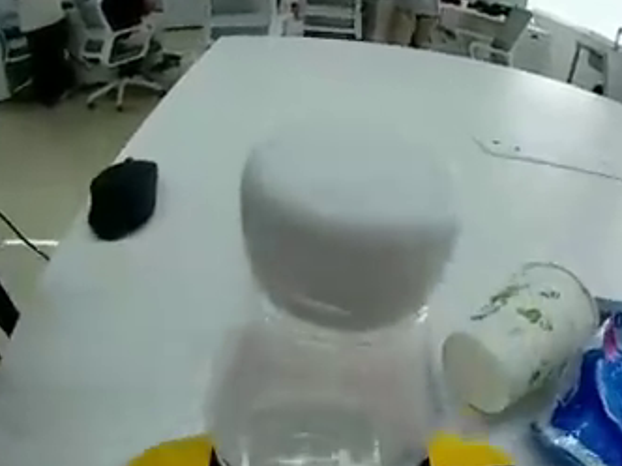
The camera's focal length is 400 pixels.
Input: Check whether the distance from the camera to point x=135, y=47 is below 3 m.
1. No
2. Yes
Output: 2
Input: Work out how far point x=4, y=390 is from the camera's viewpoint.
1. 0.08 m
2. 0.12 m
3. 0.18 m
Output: 3
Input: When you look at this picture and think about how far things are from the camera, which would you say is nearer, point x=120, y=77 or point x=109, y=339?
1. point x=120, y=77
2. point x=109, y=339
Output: 2
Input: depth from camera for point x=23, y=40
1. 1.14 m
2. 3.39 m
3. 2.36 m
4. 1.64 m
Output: 3
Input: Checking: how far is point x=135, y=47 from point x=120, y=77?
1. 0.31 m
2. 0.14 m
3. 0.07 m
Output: 1
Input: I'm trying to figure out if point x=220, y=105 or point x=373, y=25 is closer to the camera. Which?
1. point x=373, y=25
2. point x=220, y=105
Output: 2
